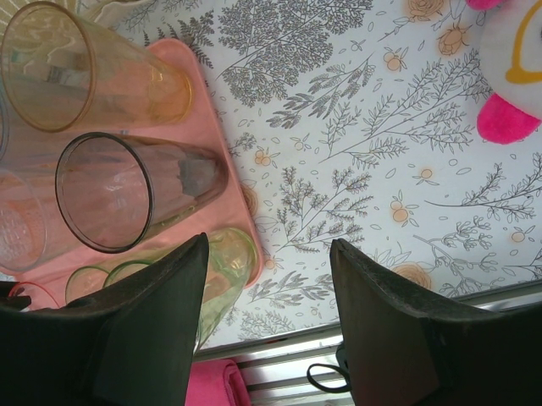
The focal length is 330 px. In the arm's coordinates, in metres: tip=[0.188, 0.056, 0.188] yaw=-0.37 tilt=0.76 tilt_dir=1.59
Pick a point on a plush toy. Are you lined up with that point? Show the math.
Plush toy: at (511, 46)
Where the gripper would land, going straight down: (336, 191)
Error right in the image ≈ 0.115 m
Error up in the image ≈ 0.106 m
Image right, in the arm's axes = (cos(yaw), sin(yaw)) = (cos(-0.37), sin(-0.37)) = (0.932, -0.362)
Image up, in the arm's axes = (-sin(yaw), cos(yaw)) = (0.362, 0.932)
Move = error right · image right + error up · image up = 0.115 · (0.932, -0.362) + 0.106 · (0.362, 0.932) = (0.146, 0.057) m
Target = tip + move = (0.188, 0.056) + (0.146, 0.057) = (0.334, 0.113) m
Distance to move = √(0.146² + 0.057²) = 0.157 m
Lined up (within 0.02 m)? 0.157 ≥ 0.02, so no
